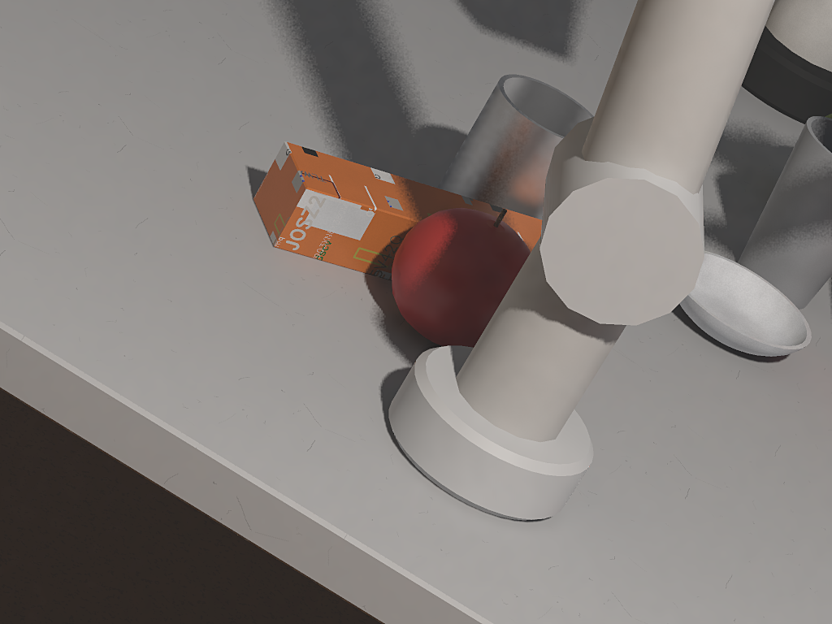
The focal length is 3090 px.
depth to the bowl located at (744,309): 1.80 m
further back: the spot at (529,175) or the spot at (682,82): the spot at (529,175)
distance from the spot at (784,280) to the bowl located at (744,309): 0.05 m
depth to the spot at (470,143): 1.69 m
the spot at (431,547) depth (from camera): 1.41 m
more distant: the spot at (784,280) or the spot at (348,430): the spot at (784,280)
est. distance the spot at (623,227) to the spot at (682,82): 0.07 m
